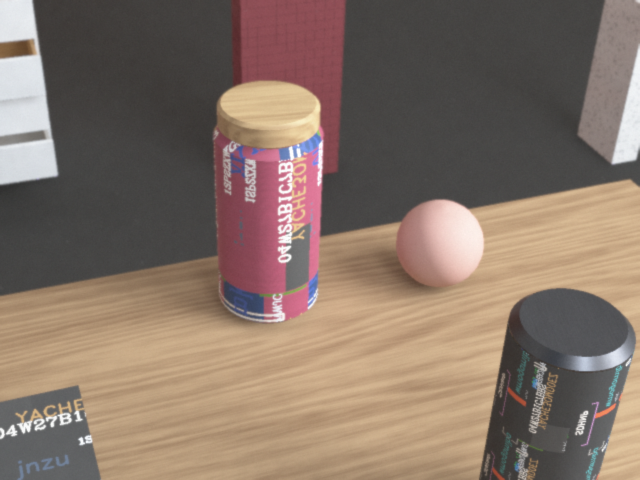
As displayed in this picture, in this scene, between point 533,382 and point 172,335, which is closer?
point 533,382

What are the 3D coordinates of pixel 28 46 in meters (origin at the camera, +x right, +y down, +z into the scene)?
(-0.662, -0.439, 2.231)

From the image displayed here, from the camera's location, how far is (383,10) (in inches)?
131.69

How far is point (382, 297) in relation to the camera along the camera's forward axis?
0.638 m

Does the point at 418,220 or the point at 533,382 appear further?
the point at 418,220

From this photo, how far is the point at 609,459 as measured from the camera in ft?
1.736

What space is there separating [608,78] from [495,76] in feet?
1.683

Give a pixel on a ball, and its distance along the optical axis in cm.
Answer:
[439,243], 61.2 cm

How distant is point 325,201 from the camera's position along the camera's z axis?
2.355 m

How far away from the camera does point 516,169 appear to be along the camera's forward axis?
250.5cm

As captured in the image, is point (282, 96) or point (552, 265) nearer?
point (282, 96)

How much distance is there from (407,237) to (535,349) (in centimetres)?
23.0

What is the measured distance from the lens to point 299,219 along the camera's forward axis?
568 mm

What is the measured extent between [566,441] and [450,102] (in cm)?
244.5

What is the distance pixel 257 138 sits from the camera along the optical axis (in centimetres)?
53.4

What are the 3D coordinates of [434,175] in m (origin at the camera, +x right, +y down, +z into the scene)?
(0.288, -0.162, 2.469)

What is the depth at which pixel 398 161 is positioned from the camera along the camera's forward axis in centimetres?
252.0

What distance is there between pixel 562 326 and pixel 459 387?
0.558ft
